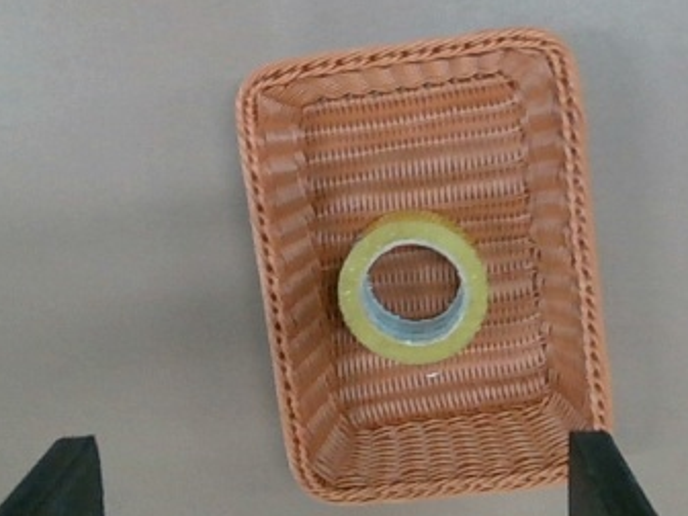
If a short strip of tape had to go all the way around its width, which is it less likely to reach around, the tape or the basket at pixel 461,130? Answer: The basket
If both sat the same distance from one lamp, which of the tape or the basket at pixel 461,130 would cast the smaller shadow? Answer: The tape
